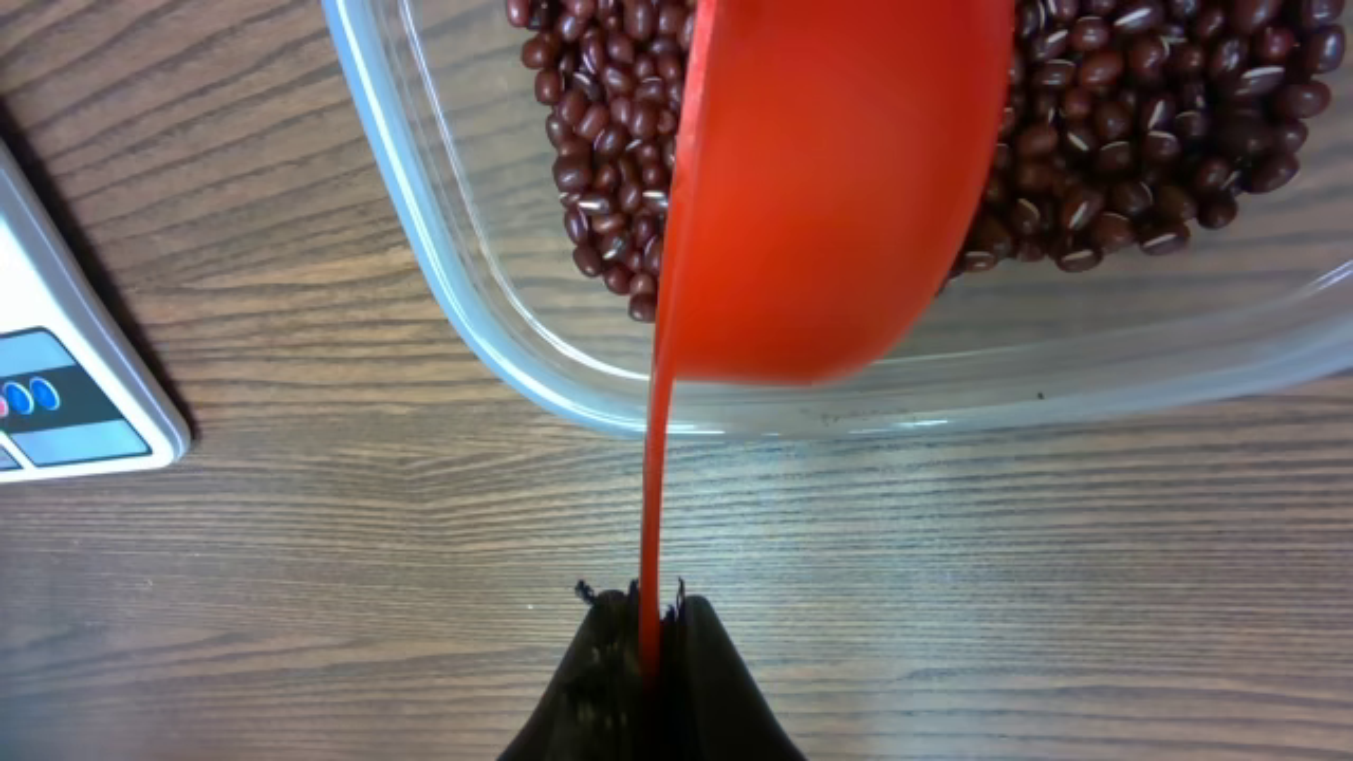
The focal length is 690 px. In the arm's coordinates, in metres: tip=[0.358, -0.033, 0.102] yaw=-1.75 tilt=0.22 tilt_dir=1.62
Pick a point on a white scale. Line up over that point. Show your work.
White scale: pixel (91, 421)
Going straight down, the gripper lands at: (757, 326)
Gap right in the picture ≈ -0.236 m
Gap up in the picture ≈ -0.054 m
Picture right, in the arm's axes = (cos(yaw), sin(yaw)) = (cos(-1.75), sin(-1.75)) = (-0.178, -0.984)
Picture up, in the arm's axes = (-sin(yaw), cos(yaw)) = (0.984, -0.178)
Move = gap right × picture right + gap up × picture up = -0.236 × (-0.178, -0.984) + (-0.054) × (0.984, -0.178) = (-0.011, 0.242) m
New position = tip + move = (0.358, -0.033) + (-0.011, 0.242) = (0.347, 0.209) m
Length of the move = √((-0.011)² + 0.242²) = 0.242 m
Lined up before the move (within 0.02 m)? 0.242 ≥ 0.02, so no
